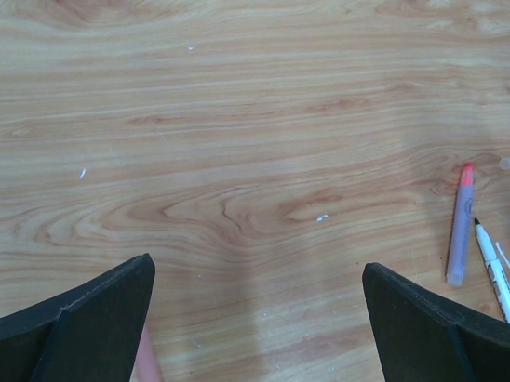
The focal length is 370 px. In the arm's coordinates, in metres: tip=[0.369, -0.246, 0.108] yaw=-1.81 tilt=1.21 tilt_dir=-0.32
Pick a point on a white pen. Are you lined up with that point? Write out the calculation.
White pen: at (498, 277)
Spot straight below the gripper: (228, 295)
Gap right in the image ≈ 0.204 m
Gap up in the image ≈ 0.023 m
Image right, in the arm's axes = (cos(yaw), sin(yaw)) = (cos(-1.81), sin(-1.81)) = (-0.237, -0.972)
Image up, in the arm's axes = (-sin(yaw), cos(yaw)) = (0.972, -0.237)
Move = gap right × image right + gap up × image up = 0.204 × (-0.237, -0.972) + 0.023 × (0.972, -0.237) = (-0.026, -0.204) m
Target = tip + move = (0.369, -0.246) + (-0.026, -0.204) = (0.343, -0.450) m
Length of the move = √((-0.026)² + (-0.204)²) = 0.206 m
Lined up (within 0.02 m)? 0.206 ≥ 0.02, so no
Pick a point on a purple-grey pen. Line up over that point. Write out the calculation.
Purple-grey pen: at (461, 232)
Spot straight below the gripper: (228, 295)
Gap right in the image ≈ 0.174 m
Gap up in the image ≈ 0.055 m
Image right, in the arm's axes = (cos(yaw), sin(yaw)) = (cos(-1.81), sin(-1.81)) = (-0.237, -0.972)
Image up, in the arm's axes = (-sin(yaw), cos(yaw)) = (0.972, -0.237)
Move = gap right × image right + gap up × image up = 0.174 × (-0.237, -0.972) + 0.055 × (0.972, -0.237) = (0.012, -0.182) m
Target = tip + move = (0.369, -0.246) + (0.012, -0.182) = (0.381, -0.428) m
Length of the move = √(0.012² + (-0.182)²) = 0.182 m
Lined up before the move (within 0.02 m)? 0.182 ≥ 0.02, so no
